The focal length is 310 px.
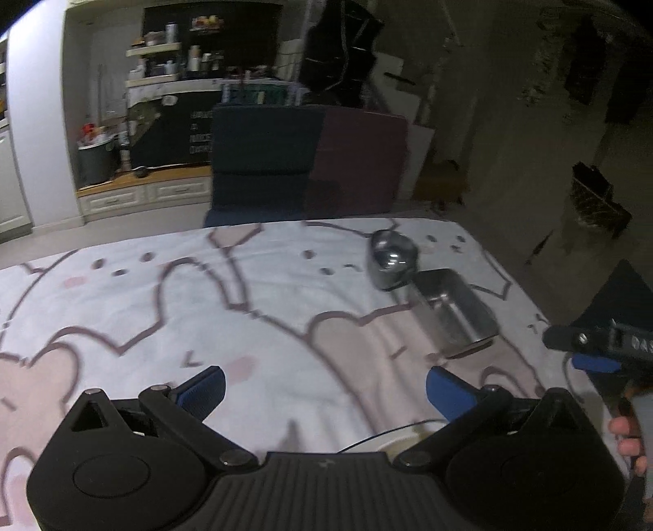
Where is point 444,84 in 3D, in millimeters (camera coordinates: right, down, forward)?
(1040, -1853, 2005)

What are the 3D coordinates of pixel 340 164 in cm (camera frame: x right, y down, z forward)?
(10.1, -84.0, 178.7)

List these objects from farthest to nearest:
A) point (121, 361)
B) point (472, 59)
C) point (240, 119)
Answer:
point (472, 59), point (240, 119), point (121, 361)

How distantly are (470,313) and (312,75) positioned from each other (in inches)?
68.48

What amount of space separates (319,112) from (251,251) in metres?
0.733

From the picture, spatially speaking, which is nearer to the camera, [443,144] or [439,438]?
[439,438]

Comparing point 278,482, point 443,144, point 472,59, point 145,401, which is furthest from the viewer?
point 443,144

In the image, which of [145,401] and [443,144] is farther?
[443,144]

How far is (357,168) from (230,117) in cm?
118.4

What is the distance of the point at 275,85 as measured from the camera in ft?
4.960

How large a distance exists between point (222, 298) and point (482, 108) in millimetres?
3083

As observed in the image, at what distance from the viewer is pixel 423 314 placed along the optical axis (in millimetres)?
407

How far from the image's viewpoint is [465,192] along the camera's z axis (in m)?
2.706

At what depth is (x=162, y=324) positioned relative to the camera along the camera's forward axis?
1.132ft

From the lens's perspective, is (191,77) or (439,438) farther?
(191,77)

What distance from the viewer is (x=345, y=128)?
162.5 centimetres

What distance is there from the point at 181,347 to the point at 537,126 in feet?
9.248

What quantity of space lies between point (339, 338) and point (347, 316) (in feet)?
0.132

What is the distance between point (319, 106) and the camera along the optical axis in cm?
149.3

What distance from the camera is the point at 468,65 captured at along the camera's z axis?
6.306 ft

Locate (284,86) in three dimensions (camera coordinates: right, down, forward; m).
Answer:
(-0.245, -1.303, 1.537)

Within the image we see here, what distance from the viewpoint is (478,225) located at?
2486 millimetres

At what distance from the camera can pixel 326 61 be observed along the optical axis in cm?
142.0
